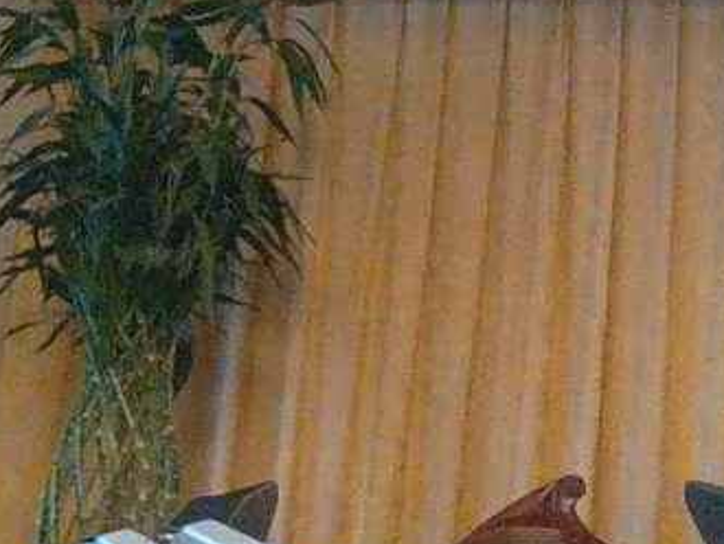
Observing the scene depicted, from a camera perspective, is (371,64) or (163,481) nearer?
(163,481)

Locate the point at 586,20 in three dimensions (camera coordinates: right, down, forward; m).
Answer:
(0.683, -0.761, 2.587)

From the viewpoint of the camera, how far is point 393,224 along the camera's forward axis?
2620mm

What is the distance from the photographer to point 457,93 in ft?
8.676

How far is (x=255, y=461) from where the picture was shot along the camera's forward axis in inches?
102.00

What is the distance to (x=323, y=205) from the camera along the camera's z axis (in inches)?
105.68

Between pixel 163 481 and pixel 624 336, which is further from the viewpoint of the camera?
pixel 624 336

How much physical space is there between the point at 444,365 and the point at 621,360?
0.510m

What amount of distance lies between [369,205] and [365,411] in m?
0.622

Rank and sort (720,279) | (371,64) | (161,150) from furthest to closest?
1. (371,64)
2. (720,279)
3. (161,150)

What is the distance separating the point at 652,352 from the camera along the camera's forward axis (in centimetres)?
236.6

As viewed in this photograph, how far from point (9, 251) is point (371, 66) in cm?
126.4

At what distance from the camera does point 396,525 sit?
8.151ft

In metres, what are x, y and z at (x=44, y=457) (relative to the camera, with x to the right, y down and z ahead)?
(-0.965, 0.570, 2.721)

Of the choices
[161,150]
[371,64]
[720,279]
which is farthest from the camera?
[371,64]

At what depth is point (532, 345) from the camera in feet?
7.994

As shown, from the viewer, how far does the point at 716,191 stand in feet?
7.884

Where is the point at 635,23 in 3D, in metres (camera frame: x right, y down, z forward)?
(0.821, -0.748, 2.548)

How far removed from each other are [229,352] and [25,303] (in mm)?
692

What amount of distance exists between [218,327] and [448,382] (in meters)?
0.716

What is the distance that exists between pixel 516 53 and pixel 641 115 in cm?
42.5

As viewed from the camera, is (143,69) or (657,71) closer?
(143,69)

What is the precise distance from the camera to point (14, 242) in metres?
2.804
